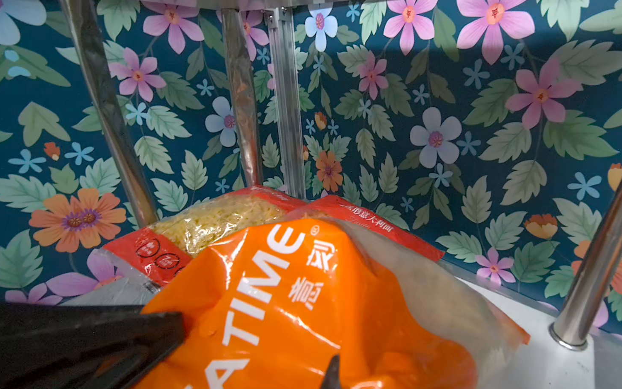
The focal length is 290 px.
Input: How far from the camera would you say pixel (x=210, y=364) is (mm)?
Output: 113
Input: Pixel (x=578, y=192) or pixel (x=45, y=137), farther from camera?
Output: pixel (x=45, y=137)
Input: How far is pixel (x=136, y=139) away from pixel (x=210, y=364) (mm)?
Output: 503
Input: How far off is pixel (x=41, y=161) from pixel (x=371, y=138) (mm)?
Output: 483
Input: What depth does the camera see pixel (x=371, y=138) at (mm)?
Output: 526
Input: Can you tell how far pixel (x=621, y=76) is from the camera (mm)?
Output: 249
Input: How long would a straight line from pixel (x=45, y=137) to pixel (x=578, y=192) be (mm)?
Output: 706
Input: How far off is pixel (x=41, y=161) from whoever took this picture (mm)?
Output: 471
